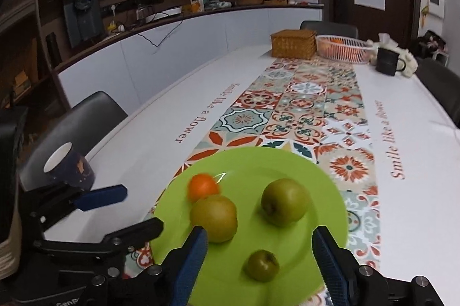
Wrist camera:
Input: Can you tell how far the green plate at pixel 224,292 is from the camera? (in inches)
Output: approximately 6.5 in
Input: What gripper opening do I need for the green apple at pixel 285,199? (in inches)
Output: approximately 1.9 in
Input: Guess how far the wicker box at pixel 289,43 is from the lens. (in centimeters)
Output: approximately 67.4 cm
